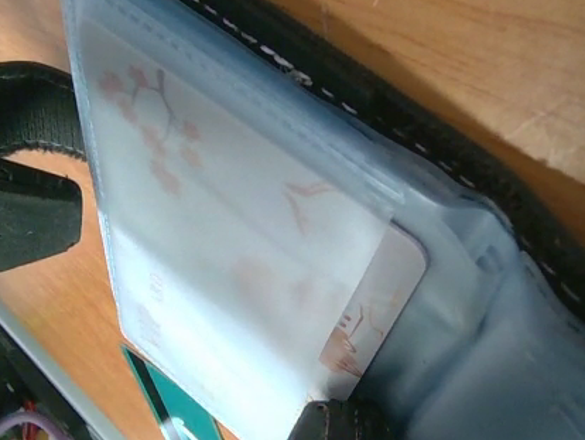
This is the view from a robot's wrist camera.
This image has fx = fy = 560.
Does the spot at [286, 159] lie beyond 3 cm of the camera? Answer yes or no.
Yes.
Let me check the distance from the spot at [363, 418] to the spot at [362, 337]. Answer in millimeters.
16 mm.
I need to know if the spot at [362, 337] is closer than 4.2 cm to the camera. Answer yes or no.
No.
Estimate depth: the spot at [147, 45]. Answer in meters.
0.070 m.
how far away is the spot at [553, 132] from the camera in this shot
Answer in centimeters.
4.8 cm.
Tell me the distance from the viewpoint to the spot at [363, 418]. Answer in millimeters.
81 mm.
